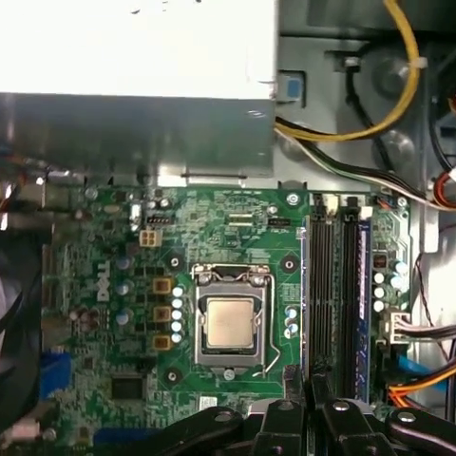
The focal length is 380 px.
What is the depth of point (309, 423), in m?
0.109
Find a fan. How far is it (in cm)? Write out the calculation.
Pixel: (10, 270)
Endpoints: (10, 231), (10, 425)
Size in pixels = 425 − 231 = 194 px
Real size ≈ 9.0 cm
Distance = focal length × real size ÷ size in pixels = 380 × 9.0 ÷ 194 = 17.6 cm
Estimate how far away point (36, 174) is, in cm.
23.6
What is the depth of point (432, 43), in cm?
25.8
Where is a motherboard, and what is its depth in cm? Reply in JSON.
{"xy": [199, 294], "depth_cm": 24.2}
